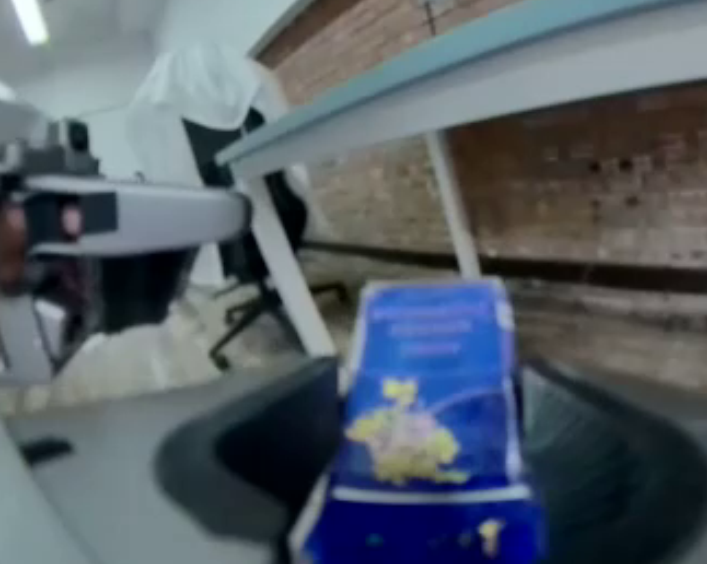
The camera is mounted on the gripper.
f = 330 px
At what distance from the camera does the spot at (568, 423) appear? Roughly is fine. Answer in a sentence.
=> The z-distance from the camera to the spot at (568, 423) is 7 centimeters.
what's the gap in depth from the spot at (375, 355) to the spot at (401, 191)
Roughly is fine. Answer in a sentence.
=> Relative to the spot at (375, 355), the spot at (401, 191) is further back by 133 centimeters.
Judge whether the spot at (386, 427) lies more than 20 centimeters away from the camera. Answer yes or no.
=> no
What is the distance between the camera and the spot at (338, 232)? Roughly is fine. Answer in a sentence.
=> The camera is separated from the spot at (338, 232) by 209 centimeters.
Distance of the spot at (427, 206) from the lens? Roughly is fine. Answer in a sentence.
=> The range from the camera to the spot at (427, 206) is 137 centimeters.
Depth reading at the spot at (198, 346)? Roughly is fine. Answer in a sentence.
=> The spot at (198, 346) sits 162 centimeters from the camera.
